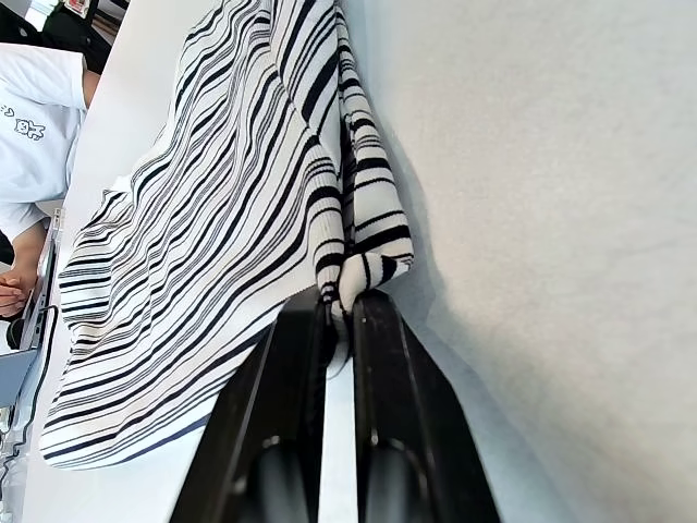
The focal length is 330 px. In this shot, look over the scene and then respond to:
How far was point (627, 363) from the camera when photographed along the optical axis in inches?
2.78

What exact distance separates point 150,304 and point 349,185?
0.178m

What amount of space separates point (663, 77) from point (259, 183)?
14.3 cm

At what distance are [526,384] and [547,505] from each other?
0.026 m

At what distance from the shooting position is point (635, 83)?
7.7 centimetres

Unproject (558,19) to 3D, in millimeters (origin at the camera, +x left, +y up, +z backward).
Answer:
(-57, 71, -90)

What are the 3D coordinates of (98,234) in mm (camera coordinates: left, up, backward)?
(248, 44, -325)

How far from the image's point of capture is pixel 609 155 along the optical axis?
0.254 feet

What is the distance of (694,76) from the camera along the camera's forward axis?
0.233ft

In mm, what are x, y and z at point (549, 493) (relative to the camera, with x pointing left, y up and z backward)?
(-44, -48, -73)

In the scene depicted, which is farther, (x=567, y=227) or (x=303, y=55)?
(x=303, y=55)

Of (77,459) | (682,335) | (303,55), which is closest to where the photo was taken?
(682,335)

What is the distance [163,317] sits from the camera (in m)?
0.202

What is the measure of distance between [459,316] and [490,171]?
1.64 inches

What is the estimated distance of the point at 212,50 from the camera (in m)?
0.244

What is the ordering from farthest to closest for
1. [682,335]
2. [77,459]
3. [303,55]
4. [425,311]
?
1. [77,459]
2. [303,55]
3. [425,311]
4. [682,335]

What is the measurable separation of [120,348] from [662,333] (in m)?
0.283

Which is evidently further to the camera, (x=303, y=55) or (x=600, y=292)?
(x=303, y=55)

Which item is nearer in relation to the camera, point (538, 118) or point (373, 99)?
point (538, 118)

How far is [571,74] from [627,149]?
0.084 ft

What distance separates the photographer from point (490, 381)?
0.081m

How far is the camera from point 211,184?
0.656 feet

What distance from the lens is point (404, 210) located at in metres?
0.104
